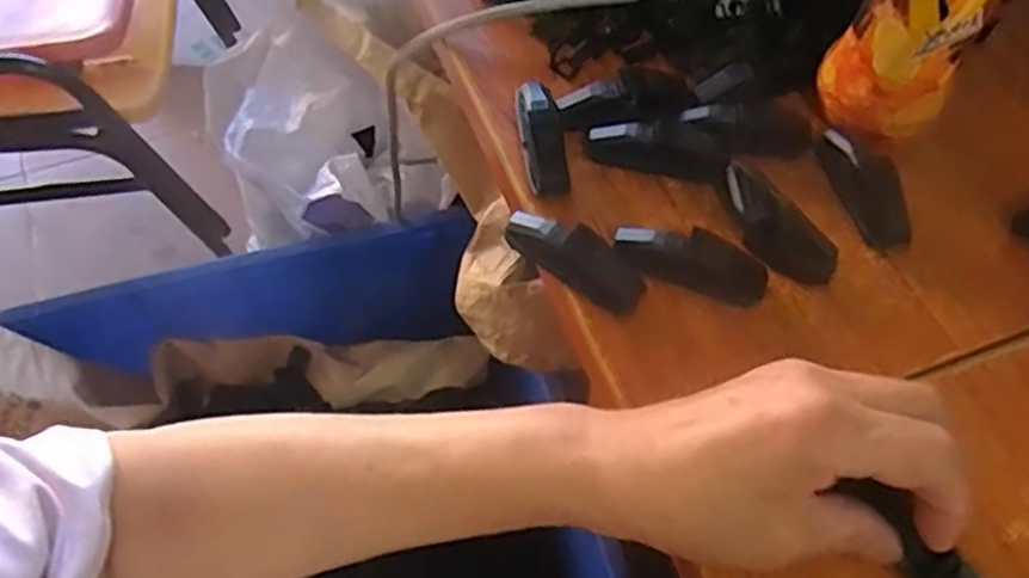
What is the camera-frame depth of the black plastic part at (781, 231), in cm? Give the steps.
Opposite edges: (725, 171), (833, 274)
Physical size parallel to the image plane ~ 7.3 cm
Size in pixels = sqrt((833 - 725)**2 + (274 - 171)**2) = 149 px
Focal length ~ 810 px
Depth = focal length * physical size / size in pixels = 810 * 7.3 / 149 = 39.7 cm
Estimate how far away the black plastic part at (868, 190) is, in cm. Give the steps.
Opposite edges: (831, 129), (903, 246)
Physical size parallel to the image plane ~ 7.0 cm
Size in pixels = sqrt((903 - 831)**2 + (246 - 129)**2) = 137 px
Depth = focal length * physical size / size in pixels = 810 * 7.0 / 137 = 41.4 cm
